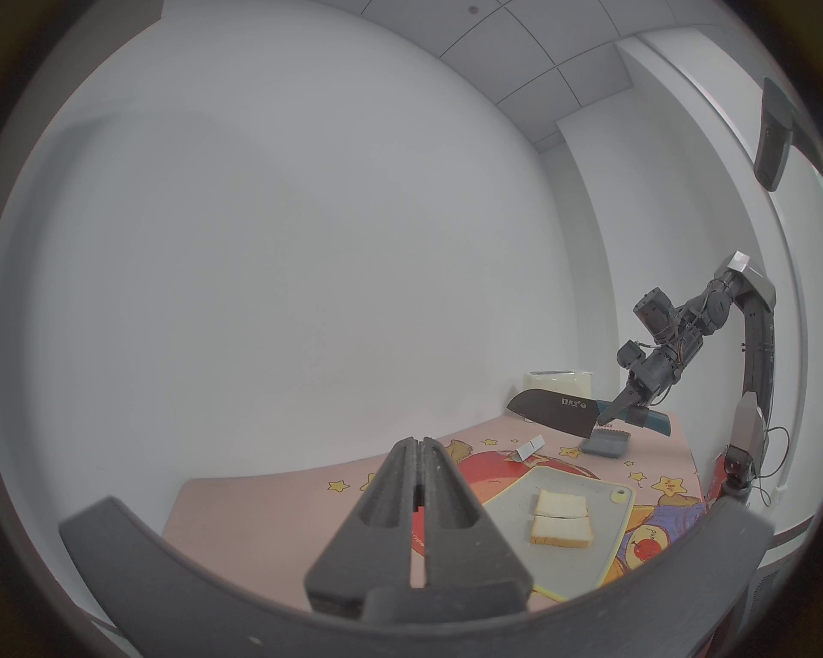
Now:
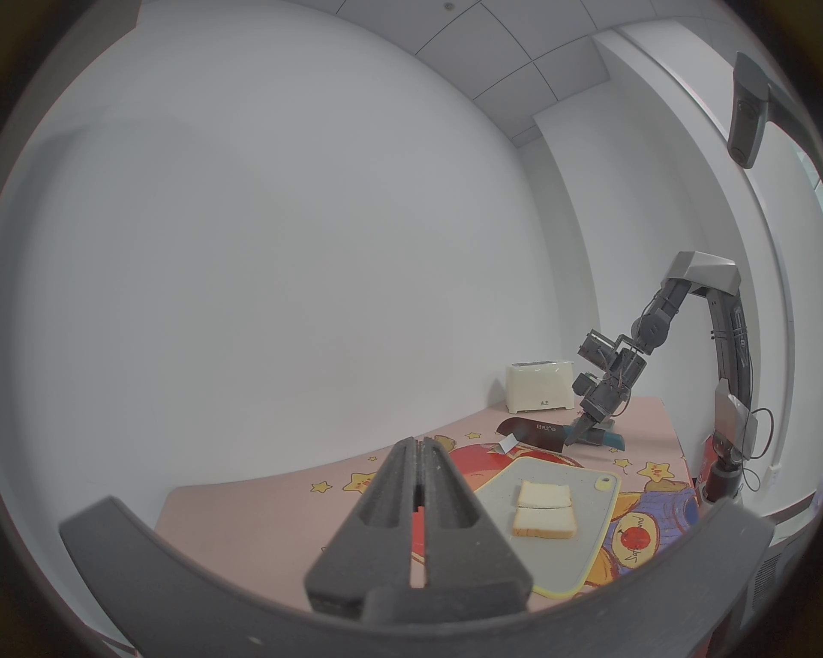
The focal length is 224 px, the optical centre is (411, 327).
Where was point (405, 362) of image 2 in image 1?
[426, 365]
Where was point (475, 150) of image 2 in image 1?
[499, 155]
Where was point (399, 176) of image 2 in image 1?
[425, 179]
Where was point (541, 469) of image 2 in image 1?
[557, 479]
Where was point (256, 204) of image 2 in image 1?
[284, 202]
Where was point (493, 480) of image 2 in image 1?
[510, 487]
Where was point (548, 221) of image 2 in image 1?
[569, 228]
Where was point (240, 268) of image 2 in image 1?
[267, 264]
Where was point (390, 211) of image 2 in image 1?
[416, 213]
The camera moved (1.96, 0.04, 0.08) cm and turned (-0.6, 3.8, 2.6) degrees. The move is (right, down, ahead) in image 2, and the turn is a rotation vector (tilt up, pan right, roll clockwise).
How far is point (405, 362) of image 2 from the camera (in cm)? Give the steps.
Same point in image 1: (426, 365)
Lens distortion: small
Without the rotation = (426, 365) rotated by (0.6, -3.8, -2.6) degrees = (413, 362)
Parallax in x = 413 - 405 = 8 px, too small to triangulate
Depth ≈ 57.3 cm
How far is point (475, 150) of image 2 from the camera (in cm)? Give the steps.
Same point in image 1: (499, 155)
Lens distortion: too large to triangulate
Depth ≈ 106.6 cm
